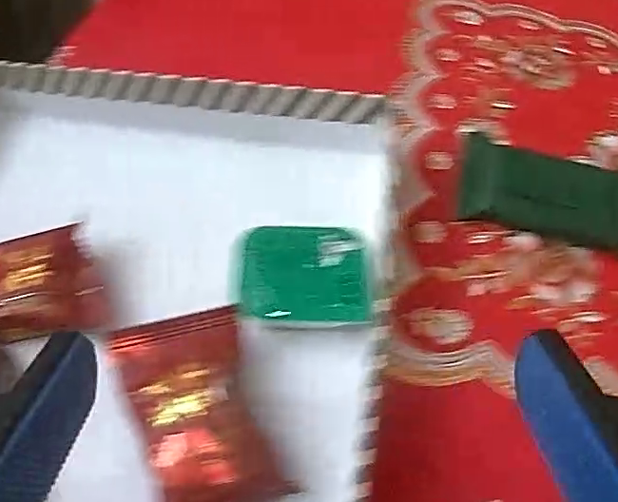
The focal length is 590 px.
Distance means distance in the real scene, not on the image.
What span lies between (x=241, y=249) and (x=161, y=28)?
0.190 meters

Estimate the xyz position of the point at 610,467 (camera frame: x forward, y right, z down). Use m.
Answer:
(0.074, 0.044, 0.033)

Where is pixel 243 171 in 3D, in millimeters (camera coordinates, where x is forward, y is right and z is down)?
(274, -31, -37)

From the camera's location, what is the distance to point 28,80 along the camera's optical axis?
27.1 cm

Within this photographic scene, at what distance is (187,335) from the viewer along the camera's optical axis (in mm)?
214

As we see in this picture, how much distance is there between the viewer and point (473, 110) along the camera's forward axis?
0.307 metres

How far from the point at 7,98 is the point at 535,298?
0.287m

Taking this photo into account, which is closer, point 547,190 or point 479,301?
point 479,301

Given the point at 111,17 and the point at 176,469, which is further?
the point at 111,17

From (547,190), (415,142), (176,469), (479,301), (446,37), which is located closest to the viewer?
(176,469)

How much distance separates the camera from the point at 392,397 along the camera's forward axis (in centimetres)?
22.0

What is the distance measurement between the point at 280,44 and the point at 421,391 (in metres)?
0.219

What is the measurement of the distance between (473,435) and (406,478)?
31 mm

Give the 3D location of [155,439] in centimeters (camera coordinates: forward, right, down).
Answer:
(19.1, -5.2, 6.6)

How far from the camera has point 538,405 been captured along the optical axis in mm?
104

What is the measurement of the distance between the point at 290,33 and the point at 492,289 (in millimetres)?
199

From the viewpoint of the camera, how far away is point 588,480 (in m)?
0.080

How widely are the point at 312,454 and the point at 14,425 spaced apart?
141 millimetres

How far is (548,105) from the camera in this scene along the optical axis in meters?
0.312

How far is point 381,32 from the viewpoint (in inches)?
13.52

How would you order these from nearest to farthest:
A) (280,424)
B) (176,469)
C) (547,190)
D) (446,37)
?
(176,469) → (280,424) → (547,190) → (446,37)

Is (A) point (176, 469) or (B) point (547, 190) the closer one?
(A) point (176, 469)

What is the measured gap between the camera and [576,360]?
0.323ft
